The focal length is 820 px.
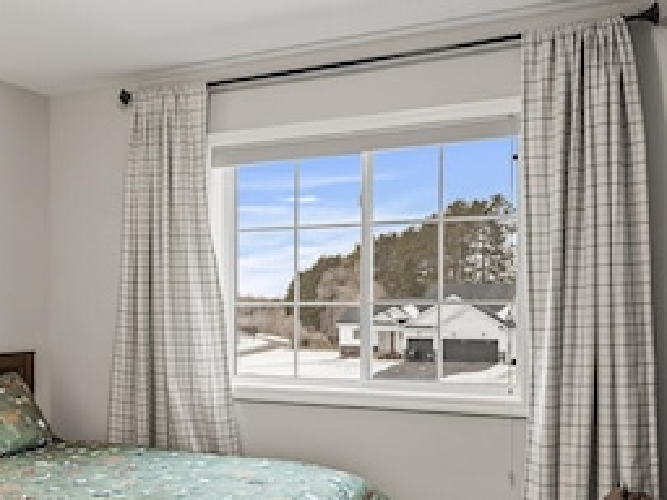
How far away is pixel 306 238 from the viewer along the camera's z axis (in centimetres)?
409

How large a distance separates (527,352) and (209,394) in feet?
4.96

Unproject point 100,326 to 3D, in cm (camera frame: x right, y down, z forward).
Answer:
(-129, 42, 438)

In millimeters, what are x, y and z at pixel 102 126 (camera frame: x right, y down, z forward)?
(-1271, -670, 4466)

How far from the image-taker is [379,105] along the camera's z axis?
3.85 metres

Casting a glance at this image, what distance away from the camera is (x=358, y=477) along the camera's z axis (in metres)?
3.52

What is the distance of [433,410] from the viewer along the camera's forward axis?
3.62m

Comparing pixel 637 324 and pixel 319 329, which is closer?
pixel 637 324

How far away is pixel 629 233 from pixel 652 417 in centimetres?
71

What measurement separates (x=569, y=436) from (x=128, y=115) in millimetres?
2726

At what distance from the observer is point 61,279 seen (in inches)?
178

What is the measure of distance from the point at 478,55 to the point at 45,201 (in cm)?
248

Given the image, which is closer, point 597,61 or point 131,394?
point 597,61

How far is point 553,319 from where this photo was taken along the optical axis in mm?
3357

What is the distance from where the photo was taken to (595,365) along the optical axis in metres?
3.28

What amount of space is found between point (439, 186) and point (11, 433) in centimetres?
228

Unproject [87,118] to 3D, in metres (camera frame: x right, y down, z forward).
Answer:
(-1.37, -0.72, 4.52)

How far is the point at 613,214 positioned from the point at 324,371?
1517 mm

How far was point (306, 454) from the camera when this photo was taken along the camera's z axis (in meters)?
3.84

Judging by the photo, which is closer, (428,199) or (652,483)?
(652,483)

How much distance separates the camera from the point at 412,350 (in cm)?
386
